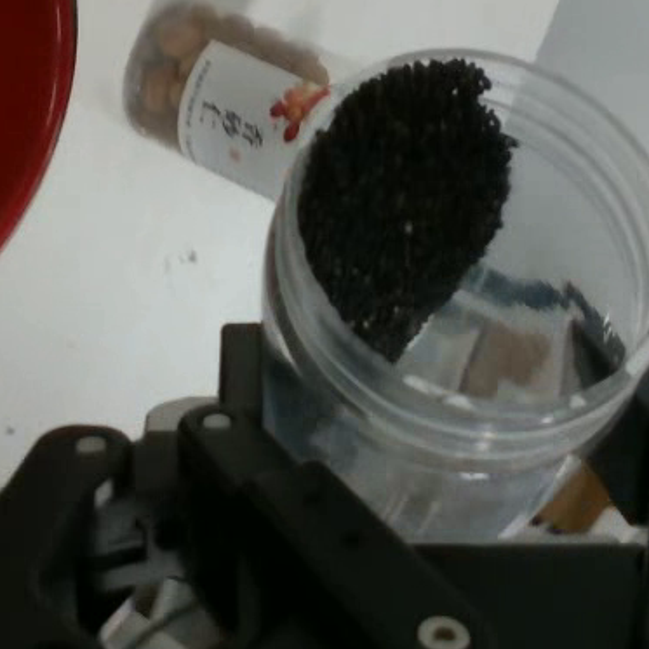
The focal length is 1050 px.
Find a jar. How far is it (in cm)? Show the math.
Pixel: (218, 86)
Edge pixels: (191, 159), (257, 27)
Apparent span = √((257 − 191)² + (159 − 27)²) = 148 px
Physical span ≈ 5.9 cm
Depth = focal length × physical span ÷ apparent span = 1050 × 5.9 ÷ 148 = 41.9 cm
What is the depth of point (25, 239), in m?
0.420
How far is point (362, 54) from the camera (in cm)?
58.9
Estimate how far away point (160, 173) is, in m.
0.476
